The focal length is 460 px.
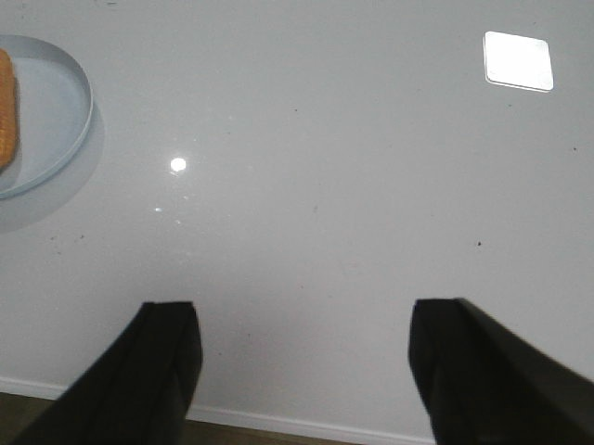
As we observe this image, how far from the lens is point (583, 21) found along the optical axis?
560 mm

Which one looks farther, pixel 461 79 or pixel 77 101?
pixel 461 79

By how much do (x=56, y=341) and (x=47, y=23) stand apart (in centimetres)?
34.1

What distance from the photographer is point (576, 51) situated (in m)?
0.534

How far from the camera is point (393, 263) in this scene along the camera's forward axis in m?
0.391

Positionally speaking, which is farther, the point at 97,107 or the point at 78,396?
the point at 97,107

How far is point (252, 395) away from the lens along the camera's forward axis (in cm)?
33.4

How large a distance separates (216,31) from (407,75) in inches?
8.37

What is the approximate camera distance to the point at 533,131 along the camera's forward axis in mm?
472

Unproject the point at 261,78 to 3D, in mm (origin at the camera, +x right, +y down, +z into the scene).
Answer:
(-34, -139, 475)

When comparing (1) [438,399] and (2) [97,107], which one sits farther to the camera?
(2) [97,107]

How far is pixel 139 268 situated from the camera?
37.1 centimetres

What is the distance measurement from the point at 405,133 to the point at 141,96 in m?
0.263

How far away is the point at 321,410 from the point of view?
1.092ft

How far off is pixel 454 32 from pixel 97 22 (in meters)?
0.396

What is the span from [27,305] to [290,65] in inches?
13.02

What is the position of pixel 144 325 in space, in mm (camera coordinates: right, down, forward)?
(-31, 24, 96)

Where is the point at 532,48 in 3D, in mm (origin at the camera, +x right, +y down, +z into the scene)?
(273, -187, 528)

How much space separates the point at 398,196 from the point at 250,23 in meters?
0.259

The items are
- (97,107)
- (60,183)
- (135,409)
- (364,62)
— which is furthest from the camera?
(364,62)

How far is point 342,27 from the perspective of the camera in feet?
1.706

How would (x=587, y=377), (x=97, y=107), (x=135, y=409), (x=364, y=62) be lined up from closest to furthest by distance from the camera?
(x=135, y=409), (x=587, y=377), (x=97, y=107), (x=364, y=62)

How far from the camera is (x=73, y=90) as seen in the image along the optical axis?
449mm
